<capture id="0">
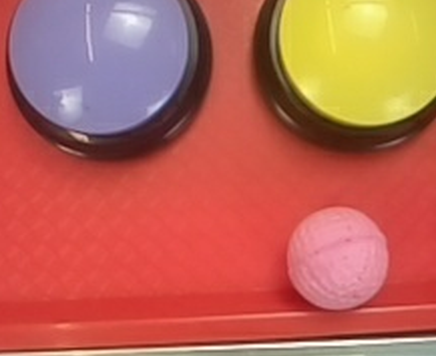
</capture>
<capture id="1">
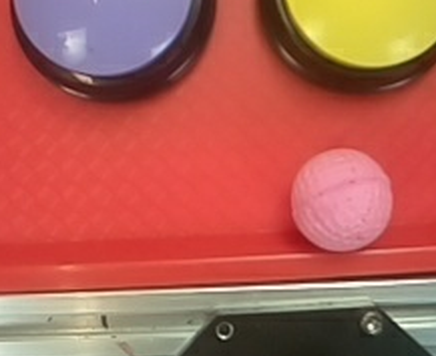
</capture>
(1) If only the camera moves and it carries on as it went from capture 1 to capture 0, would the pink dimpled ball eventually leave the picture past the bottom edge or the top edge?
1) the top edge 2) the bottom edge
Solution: 2
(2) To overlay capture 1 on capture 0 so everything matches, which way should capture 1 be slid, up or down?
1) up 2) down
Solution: 2
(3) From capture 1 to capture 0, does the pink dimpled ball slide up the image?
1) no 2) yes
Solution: 1
